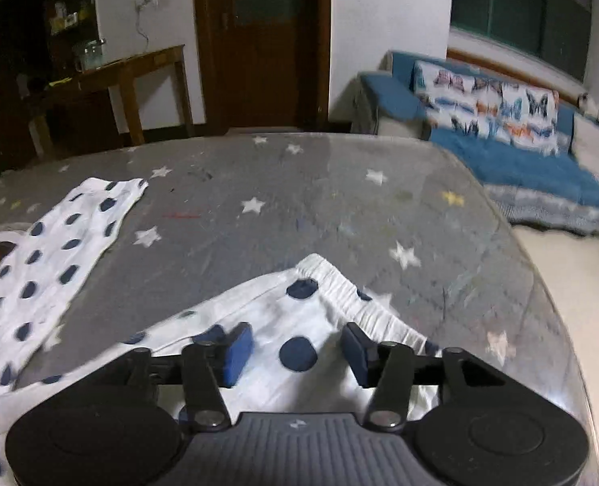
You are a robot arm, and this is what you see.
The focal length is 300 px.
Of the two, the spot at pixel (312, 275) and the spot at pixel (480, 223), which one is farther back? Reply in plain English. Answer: My answer is the spot at pixel (480, 223).
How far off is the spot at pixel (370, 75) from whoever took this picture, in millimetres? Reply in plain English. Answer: Roughly 1443 millimeters from the viewpoint.
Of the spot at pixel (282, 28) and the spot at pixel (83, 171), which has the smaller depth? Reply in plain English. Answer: The spot at pixel (83, 171) sits closer.
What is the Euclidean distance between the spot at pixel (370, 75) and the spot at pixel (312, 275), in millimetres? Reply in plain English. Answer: That's roughly 1616 millimeters.
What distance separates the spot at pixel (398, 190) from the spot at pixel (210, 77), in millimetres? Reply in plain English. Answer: I'd say 2005 millimeters.
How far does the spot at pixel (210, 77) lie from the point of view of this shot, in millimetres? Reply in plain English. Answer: About 1799 millimeters.
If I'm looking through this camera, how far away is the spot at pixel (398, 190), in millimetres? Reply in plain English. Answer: Estimated at 292 millimeters.
